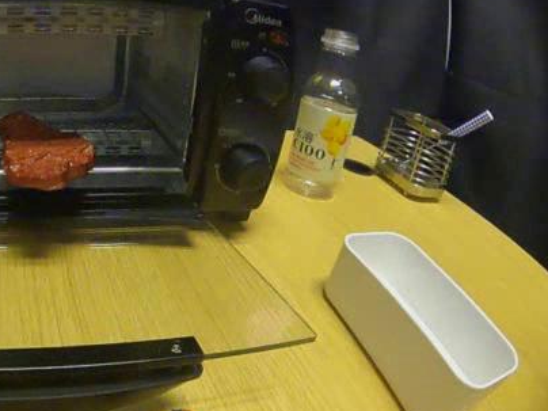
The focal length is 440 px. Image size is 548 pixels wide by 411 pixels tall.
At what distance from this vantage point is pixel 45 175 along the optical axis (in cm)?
20.3

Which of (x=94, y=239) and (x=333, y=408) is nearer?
(x=333, y=408)

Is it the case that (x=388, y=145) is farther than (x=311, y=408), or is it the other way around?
(x=388, y=145)

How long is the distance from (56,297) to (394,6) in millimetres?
877

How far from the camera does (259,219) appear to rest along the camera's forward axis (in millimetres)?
360

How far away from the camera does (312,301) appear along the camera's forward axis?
10.99 inches

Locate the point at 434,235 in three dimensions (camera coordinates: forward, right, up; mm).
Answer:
(442, 177, -29)

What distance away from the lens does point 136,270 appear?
253 mm

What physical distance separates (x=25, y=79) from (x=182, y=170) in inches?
8.73

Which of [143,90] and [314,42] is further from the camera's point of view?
[314,42]

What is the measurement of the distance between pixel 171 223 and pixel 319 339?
5.62 inches

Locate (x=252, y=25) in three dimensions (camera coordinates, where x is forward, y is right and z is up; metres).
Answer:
(0.250, -0.002, 0.124)

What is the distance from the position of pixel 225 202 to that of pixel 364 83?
62.8 centimetres

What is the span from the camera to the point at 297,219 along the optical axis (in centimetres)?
38.0

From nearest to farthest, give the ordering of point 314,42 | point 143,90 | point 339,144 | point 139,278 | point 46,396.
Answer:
point 46,396, point 139,278, point 143,90, point 339,144, point 314,42

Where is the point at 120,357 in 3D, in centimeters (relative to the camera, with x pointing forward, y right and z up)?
(13.8, -5.1, -6.2)

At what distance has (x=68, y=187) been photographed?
0.833 ft

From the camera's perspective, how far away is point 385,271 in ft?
1.017

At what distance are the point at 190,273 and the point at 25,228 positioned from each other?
11.8 centimetres

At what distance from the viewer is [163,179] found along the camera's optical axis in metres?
0.288

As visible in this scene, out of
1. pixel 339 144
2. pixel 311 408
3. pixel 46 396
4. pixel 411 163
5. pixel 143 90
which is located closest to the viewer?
pixel 46 396

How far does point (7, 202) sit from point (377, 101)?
786 mm

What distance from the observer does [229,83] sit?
0.260 m
